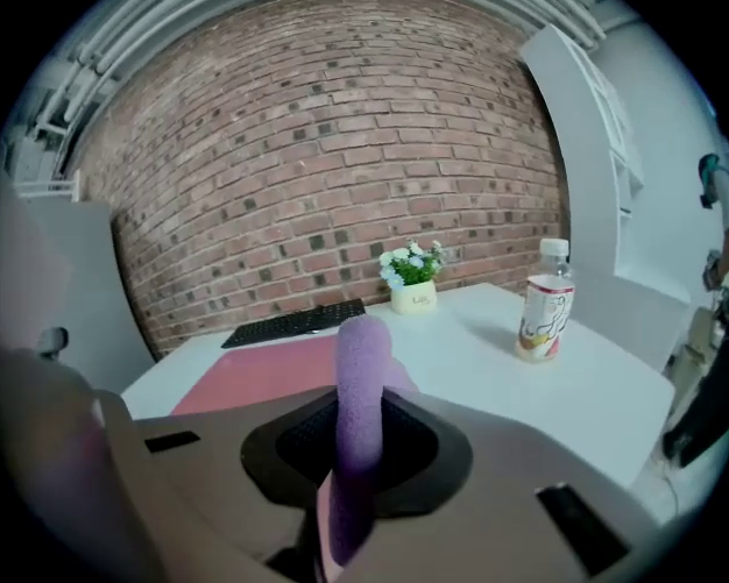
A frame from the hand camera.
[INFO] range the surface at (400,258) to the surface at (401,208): 23 cm
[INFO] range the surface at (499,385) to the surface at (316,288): 53 cm
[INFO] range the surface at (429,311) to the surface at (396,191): 37 cm
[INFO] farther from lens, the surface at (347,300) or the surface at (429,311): the surface at (347,300)
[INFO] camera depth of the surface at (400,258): 39 cm
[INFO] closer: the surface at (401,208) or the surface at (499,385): the surface at (499,385)
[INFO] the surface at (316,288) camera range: 56 cm
